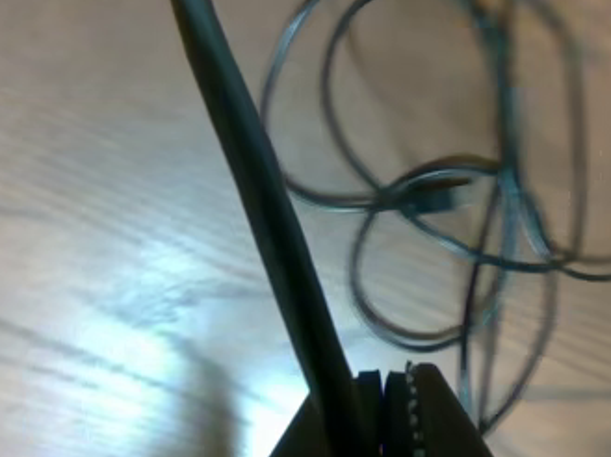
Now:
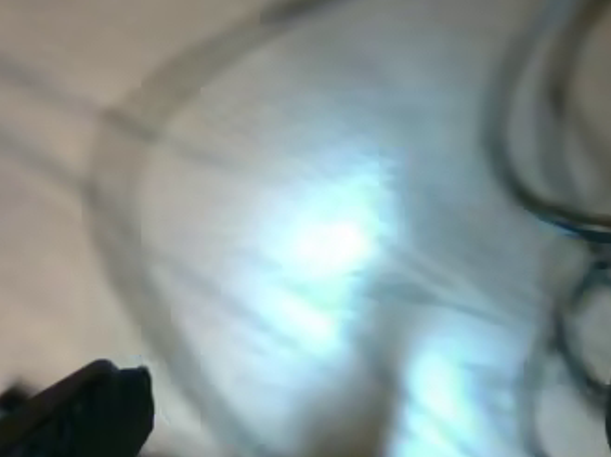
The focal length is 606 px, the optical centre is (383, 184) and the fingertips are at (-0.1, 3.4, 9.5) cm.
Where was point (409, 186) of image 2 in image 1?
[202, 201]
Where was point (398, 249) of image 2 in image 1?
[204, 256]
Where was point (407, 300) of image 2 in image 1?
[222, 298]
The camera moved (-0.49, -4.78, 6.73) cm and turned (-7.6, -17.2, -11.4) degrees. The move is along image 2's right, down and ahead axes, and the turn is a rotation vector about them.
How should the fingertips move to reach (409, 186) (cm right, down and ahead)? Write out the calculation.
In image 1: (202, 201)
Lens distortion: small
Corrected for the turn = (202, 201) rotated by (7.6, 17.2, 11.4) degrees = (396, 104)
Disparity in y = 104 - 186 = -82 px
Pixels from centre = 104 - 184 = -80 px
Depth = (focal length * move down - pixels from centre * move ahead) / disparity = (606 * (-4.78) - (-80) * 6.73) / (-82) = (-2896.68 - (-538.4)) / (-82) = -2358.28 / (-82) = 28.8 cm
Right of the camera = (x - centre x) * depth / focal length = (409 - 383) * 28.8 / 606 = 1.2 cm
Down from the camera = (y - centre y) * depth / focal length = (186 - 184) * 28.8 / 606 = 0.1 cm
From the fingertips = (right, down, depth) - fingertips = (1.2, 0.1, 28.8) - (-0.1, 3.4, 9.5) = (1.3, -3.3, 19.3) cm
Would closing now pinch that exact spot? no
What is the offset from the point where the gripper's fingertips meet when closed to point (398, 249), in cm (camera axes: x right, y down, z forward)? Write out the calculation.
In image 1: (204, 256)
Lens distortion: small
Corrected for the turn = (204, 256) rotated by (7.6, 17.2, 11.4) degrees = (388, 156)
Disparity in y = 156 - 249 = -93 px
Pixels from centre = 156 - 184 = -28 px
Depth = (focal length * move down - pixels from centre * move ahead) / disparity = (606 * (-4.78) - (-28) * 6.73) / (-93) = (-2896.68 - (-188.44)) / (-93) = -2708.24 / (-93) = 29.1 cm
Right of the camera = (x - centre x) * depth / focal length = (398 - 383) * 29.1 / 606 = 0.7 cm
Down from the camera = (y - centre y) * depth / focal length = (249 - 184) * 29.1 / 606 = 3.1 cm
From the fingertips = (right, down, depth) - fingertips = (0.7, 3.1, 29.1) - (-0.1, 3.4, 9.5) = (0.8, -0.3, 19.6) cm
Would closing now pinch that exact spot? no
